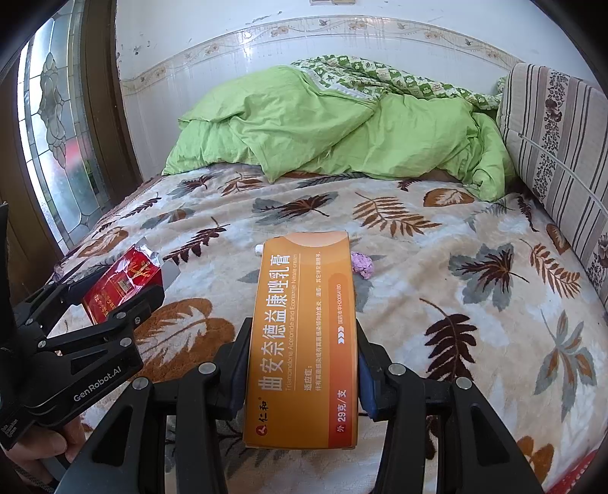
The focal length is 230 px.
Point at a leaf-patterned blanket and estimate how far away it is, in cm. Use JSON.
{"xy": [478, 290], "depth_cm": 22.5}
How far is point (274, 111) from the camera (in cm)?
50.1
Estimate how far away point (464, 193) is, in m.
0.45
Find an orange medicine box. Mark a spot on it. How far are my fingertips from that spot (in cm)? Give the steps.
Where the fingertips would meet: at (301, 326), depth ≈ 12.9 cm
Orange medicine box: at (303, 395), depth ≈ 8.1 cm
Forward = object depth − fingertip depth = 8.1 − 12.9 = -4.8 cm
Right of the fingertips ≈ 0.0 cm
Down from the fingertips ≈ 1.6 cm
Distance = √(forward² + right² + down²) = √((-4.8)² + 0.0² + 1.6²) = 5.1 cm
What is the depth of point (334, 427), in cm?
7.3
